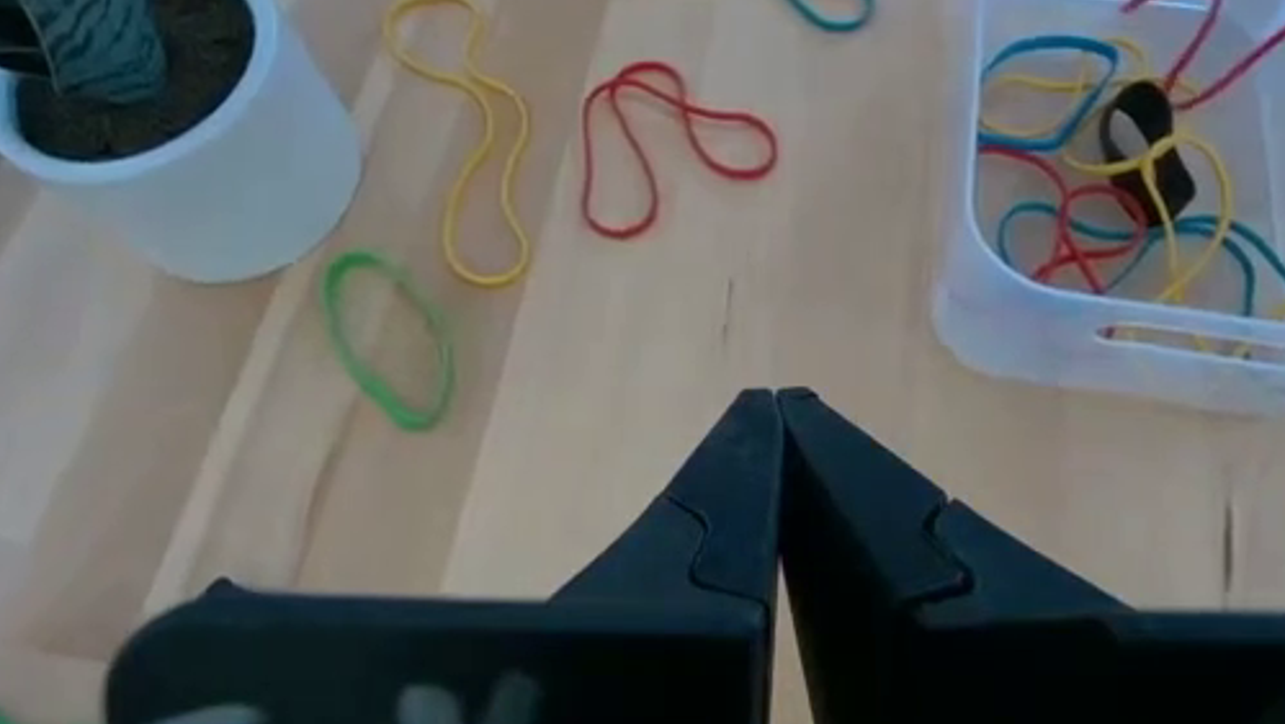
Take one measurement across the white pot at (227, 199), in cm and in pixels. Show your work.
True size ~ 8.6 cm
Edges: (83, 208), (303, 46)
Size in pixels = sqrt((303 - 83)**2 + (208 - 46)**2) = 273 px
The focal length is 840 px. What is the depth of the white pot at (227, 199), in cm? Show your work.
Distance from the camera = focal length * true size / size in pixels = 840 * 8.6 / 273 = 26.5 cm
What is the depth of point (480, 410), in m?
0.284
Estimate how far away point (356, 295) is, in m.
0.306
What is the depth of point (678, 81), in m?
0.340
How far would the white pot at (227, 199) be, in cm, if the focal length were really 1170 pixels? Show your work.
Distance from the camera = focal length * true size / size in pixels = 1170 * 8.6 / 273 = 36.9 cm
